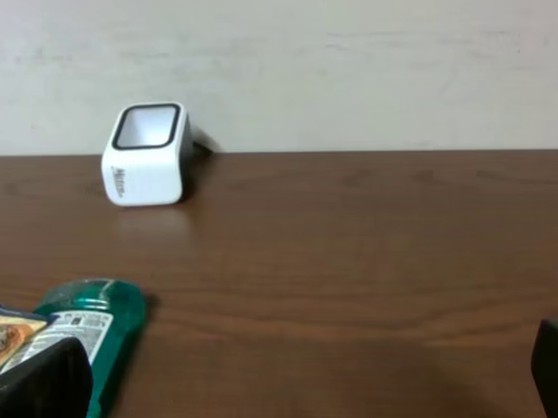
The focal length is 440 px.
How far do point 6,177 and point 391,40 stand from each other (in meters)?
0.535

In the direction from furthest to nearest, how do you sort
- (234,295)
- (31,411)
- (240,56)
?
(240,56) > (234,295) > (31,411)

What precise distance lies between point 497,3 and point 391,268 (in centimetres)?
33.3

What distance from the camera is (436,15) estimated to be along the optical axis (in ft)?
1.626

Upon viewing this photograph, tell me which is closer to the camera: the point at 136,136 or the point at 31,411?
the point at 31,411

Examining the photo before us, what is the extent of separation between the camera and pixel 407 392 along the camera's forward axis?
0.273 m

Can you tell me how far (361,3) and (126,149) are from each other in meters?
0.314

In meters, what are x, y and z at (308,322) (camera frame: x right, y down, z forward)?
(0.023, 0.086, 0.332)

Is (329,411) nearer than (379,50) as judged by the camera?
Yes

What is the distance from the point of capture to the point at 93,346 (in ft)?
0.932

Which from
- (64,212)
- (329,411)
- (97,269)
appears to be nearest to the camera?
(329,411)

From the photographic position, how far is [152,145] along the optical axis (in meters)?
0.492

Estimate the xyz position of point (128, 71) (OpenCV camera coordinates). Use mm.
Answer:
(-199, -183, 592)

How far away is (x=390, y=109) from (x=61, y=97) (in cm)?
45.2

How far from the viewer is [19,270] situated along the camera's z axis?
42.2cm

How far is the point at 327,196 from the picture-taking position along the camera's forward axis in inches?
19.42

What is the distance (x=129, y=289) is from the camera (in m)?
0.337

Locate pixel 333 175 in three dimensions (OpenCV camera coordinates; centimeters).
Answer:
(6.7, -4.0, 53.5)

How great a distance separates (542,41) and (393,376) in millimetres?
433

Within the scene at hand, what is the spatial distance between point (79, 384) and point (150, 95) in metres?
0.561

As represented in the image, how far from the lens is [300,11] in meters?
0.519

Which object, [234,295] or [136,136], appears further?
[136,136]

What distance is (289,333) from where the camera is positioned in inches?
12.77
